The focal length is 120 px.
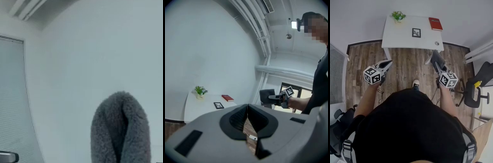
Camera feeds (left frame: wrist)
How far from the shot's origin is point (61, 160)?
1.506 m

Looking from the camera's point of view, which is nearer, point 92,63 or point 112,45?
point 112,45

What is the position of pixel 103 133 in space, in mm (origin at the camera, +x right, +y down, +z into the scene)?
(11, 30, 62)

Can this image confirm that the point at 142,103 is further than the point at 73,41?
No

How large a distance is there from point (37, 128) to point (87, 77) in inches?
37.16

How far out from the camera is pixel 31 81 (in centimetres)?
167.8

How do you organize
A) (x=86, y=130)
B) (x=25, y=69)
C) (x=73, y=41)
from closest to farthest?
(x=86, y=130) < (x=73, y=41) < (x=25, y=69)

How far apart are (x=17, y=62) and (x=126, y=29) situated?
140.5cm

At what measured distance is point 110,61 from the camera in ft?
3.737

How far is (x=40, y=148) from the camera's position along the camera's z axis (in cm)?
143.5

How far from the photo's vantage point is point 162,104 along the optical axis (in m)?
0.768

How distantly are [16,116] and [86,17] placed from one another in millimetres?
1422

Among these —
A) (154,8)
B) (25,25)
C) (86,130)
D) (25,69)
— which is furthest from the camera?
(25,25)

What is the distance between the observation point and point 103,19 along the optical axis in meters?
1.250

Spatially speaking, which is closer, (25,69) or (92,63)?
(92,63)

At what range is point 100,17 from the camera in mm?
1281

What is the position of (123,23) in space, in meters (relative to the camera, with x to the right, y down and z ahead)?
(0.369, -0.585, 1.092)

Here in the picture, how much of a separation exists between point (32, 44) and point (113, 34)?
50.11 inches

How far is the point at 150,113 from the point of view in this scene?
2.721 ft

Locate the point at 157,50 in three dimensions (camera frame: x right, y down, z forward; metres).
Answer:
(0.601, -0.292, 0.851)

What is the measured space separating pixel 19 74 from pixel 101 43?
44.07 inches

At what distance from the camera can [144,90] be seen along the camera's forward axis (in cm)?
88.9

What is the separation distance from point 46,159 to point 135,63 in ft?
5.320
